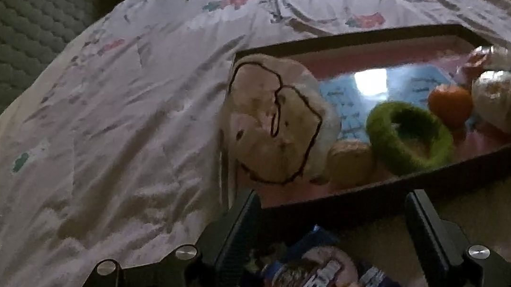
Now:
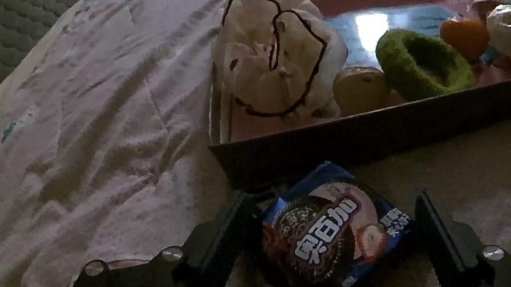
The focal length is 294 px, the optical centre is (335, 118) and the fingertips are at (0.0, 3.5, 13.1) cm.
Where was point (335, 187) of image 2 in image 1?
[323, 250]
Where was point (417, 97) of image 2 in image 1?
[400, 173]
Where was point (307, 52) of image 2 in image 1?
[304, 125]
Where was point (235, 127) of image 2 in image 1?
[241, 190]
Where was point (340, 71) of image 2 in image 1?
[334, 143]
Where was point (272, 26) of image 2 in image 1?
[274, 97]
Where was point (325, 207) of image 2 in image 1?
[315, 268]
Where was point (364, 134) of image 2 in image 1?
[350, 206]
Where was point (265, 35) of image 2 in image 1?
[267, 103]
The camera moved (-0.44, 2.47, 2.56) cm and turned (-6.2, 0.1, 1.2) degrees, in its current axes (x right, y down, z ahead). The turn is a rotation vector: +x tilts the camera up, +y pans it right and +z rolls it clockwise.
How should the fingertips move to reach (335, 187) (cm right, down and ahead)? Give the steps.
Same point in image 1: (323, 250)
Lens distortion: too large to triangulate
Depth by eye ≈ 11.9 cm
Right of the camera = (x − centre x) × depth ÷ focal length = (335 − 335) × 11.9 ÷ 294 = 0.0 cm
Down from the camera = (y − centre y) × depth ÷ focal length = (187 − 118) × 11.9 ÷ 294 = 2.8 cm
From the fingertips = (right, down, depth) − fingertips = (0.0, 2.8, 11.9) − (0.0, 3.5, 13.1) = (0.0, -0.7, -1.2) cm
Would the fingertips close on that exact spot? yes
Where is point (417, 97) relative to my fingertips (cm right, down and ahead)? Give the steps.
Same point in image 1: (400, 173)
Lens distortion: small
Without the rotation = (400, 173) rotated by (6.2, -0.1, -1.2) degrees = (399, 139)
Disparity in y = 139 − 97 = 42 px
Pixels from centre = 139 − 118 = 21 px
Depth = (focal length × move down − pixels from centre × move ahead) ÷ disparity = (294 × 2.47 − 21 × 2.56) ÷ 42 = (726.18 − 53.76) ÷ 42 = 672.42 ÷ 42 = 16.0 cm
Right of the camera = (x − centre x) × depth ÷ focal length = (417 − 335) × 16.0 ÷ 294 = 4.5 cm
Down from the camera = (y − centre y) × depth ÷ focal length = (97 − 118) × 16.0 ÷ 294 = -1.1 cm
From the fingertips = (right, down, depth) − fingertips = (4.5, -1.1, 16.0) − (0.0, 3.5, 13.1) = (4.5, -4.6, 2.9) cm
Would the fingertips close on that exact spot? no
